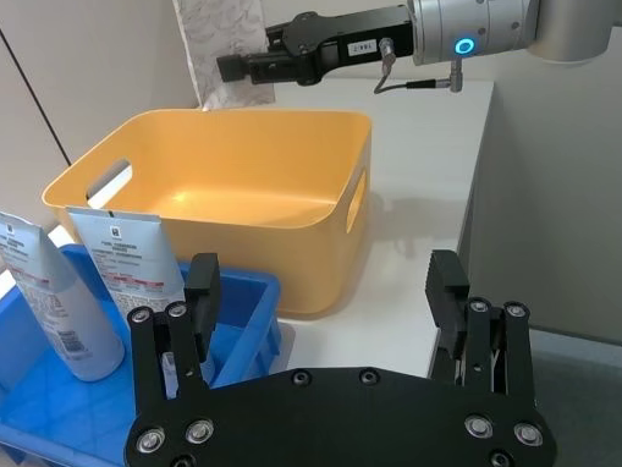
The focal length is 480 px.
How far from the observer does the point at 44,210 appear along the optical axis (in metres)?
0.572

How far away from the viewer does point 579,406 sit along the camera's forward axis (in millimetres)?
1116

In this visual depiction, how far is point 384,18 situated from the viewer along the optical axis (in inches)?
13.91

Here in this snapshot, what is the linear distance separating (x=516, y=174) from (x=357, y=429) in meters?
0.922

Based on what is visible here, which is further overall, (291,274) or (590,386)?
(590,386)

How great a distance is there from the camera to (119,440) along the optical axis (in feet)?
1.258

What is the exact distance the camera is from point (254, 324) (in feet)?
1.202

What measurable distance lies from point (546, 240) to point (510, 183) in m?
0.164

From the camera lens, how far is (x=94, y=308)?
39.2 centimetres

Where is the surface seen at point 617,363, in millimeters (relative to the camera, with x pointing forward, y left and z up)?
(1194, -758, -321)

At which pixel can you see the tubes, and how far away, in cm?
(40, 275), 33.8 cm

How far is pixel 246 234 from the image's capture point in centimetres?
38.4

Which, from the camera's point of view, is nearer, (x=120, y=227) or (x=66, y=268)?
(x=120, y=227)

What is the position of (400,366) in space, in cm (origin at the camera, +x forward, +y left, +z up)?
(40.7, -7.5, -11.1)

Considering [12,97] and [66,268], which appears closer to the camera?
[66,268]

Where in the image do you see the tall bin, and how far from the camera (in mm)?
(223,182), 592 mm

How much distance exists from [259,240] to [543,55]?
0.850 ft

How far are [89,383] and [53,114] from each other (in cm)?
32.1

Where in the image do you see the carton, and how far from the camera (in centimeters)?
[220,18], 34.2 centimeters

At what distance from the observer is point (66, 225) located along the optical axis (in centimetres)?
43.9
